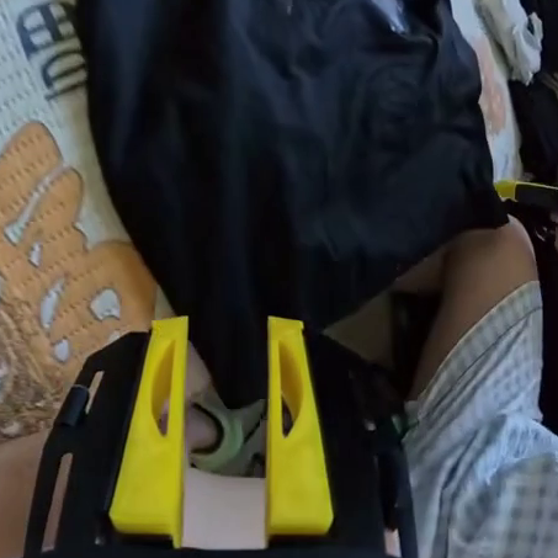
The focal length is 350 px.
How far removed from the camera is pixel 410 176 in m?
0.39

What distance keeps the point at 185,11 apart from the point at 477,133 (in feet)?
1.33

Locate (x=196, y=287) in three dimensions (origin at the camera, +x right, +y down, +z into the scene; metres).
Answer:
(-0.058, 0.006, 0.239)

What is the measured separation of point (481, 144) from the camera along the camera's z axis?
437 millimetres

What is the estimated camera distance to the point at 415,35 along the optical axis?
33.9cm

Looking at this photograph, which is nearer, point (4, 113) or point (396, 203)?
point (4, 113)

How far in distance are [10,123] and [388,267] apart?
0.39m

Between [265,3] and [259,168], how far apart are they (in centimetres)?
13.5

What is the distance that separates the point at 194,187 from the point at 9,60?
149 millimetres

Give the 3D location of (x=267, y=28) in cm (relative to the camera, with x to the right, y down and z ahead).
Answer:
(-0.2, -19.0, 22.8)

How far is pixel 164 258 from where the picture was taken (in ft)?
0.73

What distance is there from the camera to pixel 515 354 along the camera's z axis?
453mm

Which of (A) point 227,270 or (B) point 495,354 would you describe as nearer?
(A) point 227,270

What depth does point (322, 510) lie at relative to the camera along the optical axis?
60 mm

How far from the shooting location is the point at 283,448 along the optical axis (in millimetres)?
73

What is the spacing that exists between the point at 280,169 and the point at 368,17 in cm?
20.8

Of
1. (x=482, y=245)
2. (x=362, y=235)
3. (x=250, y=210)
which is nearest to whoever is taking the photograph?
(x=250, y=210)

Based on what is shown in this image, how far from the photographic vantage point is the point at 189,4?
196mm

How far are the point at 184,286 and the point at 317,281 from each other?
0.14 meters

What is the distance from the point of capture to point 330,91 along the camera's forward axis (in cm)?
28.4

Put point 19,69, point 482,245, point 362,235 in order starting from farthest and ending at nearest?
point 482,245
point 362,235
point 19,69

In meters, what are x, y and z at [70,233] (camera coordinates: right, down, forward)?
(-0.126, -0.031, 0.187)

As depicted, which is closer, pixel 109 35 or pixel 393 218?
pixel 109 35
